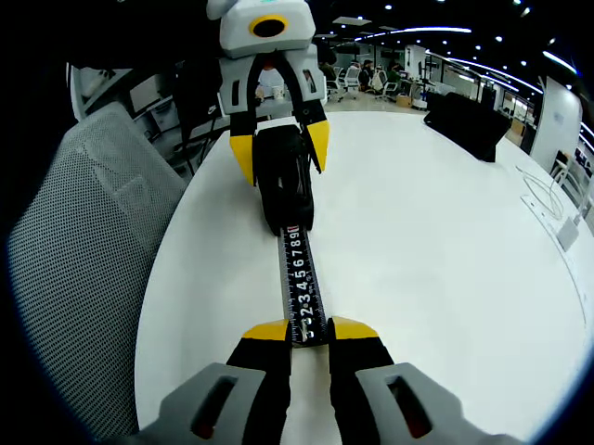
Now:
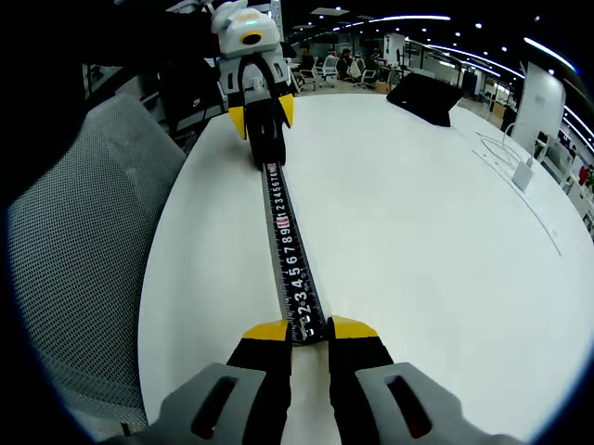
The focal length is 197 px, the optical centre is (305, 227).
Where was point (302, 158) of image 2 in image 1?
[335, 217]
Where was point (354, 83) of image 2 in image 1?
[375, 96]
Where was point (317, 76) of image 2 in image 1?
[340, 87]
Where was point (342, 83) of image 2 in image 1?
[364, 95]
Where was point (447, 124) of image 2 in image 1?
[492, 159]
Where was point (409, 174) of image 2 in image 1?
[470, 251]
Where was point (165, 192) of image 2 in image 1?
[156, 238]
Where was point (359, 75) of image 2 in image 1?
[381, 87]
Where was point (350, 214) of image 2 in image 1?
[401, 332]
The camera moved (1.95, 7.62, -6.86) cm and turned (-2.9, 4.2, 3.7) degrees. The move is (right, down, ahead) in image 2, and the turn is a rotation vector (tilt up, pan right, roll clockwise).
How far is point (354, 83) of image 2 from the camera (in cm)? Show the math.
In image 1: (375, 96)
Lens distortion: too large to triangulate
Depth by eye ~ 366.9 cm
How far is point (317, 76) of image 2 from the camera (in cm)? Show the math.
In image 1: (340, 87)
Lens distortion: too large to triangulate
Depth by eye ~ 345.1 cm
